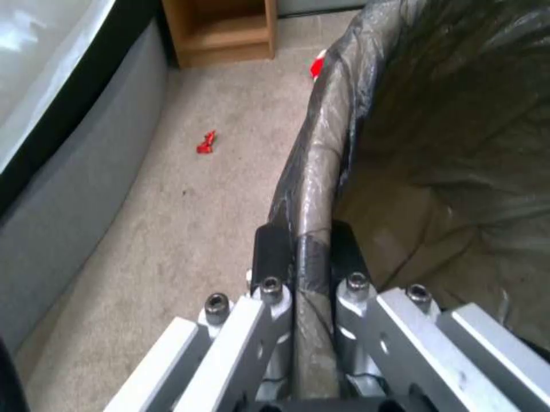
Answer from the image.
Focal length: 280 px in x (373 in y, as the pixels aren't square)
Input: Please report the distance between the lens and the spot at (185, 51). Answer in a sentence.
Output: In this image, the depth of the spot at (185, 51) is roughly 43.8 inches.
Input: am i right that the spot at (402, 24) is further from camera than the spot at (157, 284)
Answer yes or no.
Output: no
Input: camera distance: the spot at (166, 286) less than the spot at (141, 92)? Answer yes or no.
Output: yes
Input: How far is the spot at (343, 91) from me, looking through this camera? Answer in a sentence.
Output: The distance between the lens and the spot at (343, 91) is 5.0 inches.
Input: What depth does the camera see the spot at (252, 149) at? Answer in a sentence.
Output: The spot at (252, 149) is at a depth of 31.6 inches.
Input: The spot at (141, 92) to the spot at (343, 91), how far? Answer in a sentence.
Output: The segment joining the spot at (141, 92) and the spot at (343, 91) has a length of 32.7 inches.
